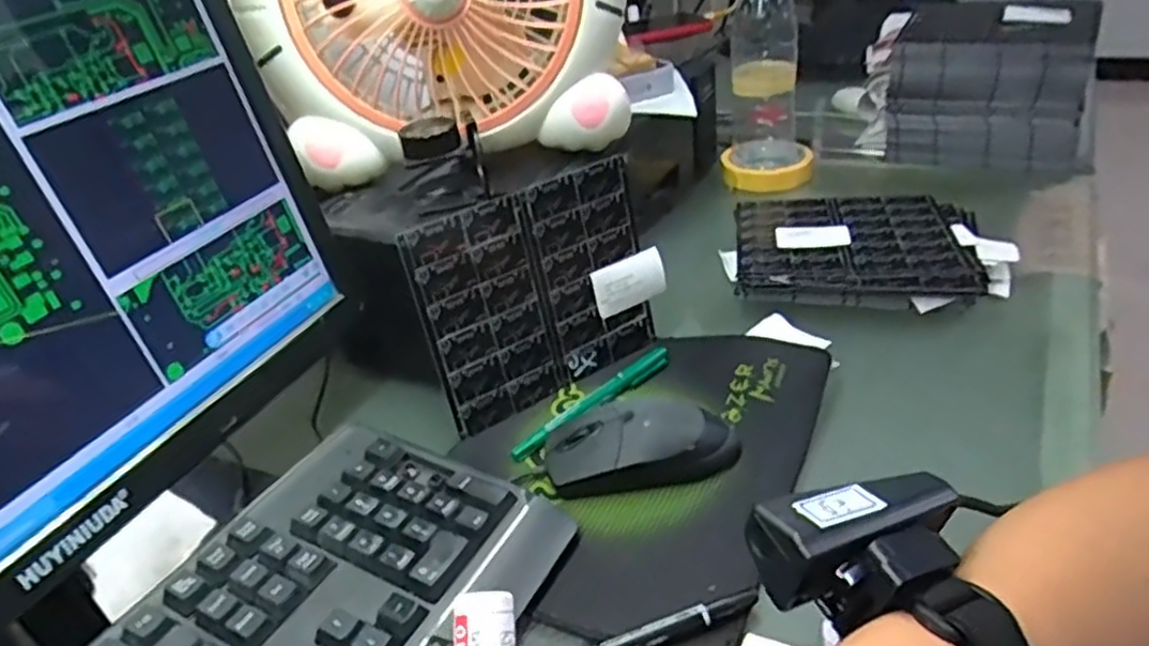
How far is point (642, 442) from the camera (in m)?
0.429
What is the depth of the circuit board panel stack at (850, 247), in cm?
62.9
